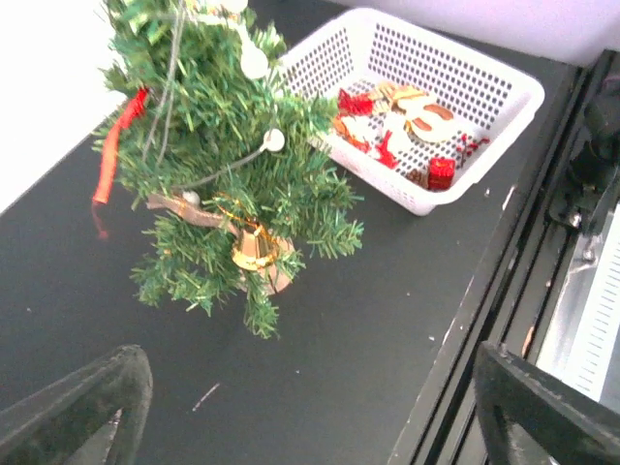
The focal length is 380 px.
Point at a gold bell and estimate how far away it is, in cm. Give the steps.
Pixel: (255, 251)
Endpoints: (237, 264), (270, 235)
Span in pixels = √((270 - 237)² + (264 - 235)²) = 44 px
Physical span ≈ 3.3 cm
Distance from the camera = focal length · physical span / span in pixels = 380 · 3.3 / 44 = 28.5 cm
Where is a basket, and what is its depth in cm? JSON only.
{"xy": [366, 47], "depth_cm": 67.7}
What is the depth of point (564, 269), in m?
0.50
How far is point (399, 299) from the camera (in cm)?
49.9
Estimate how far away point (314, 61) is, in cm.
62.9
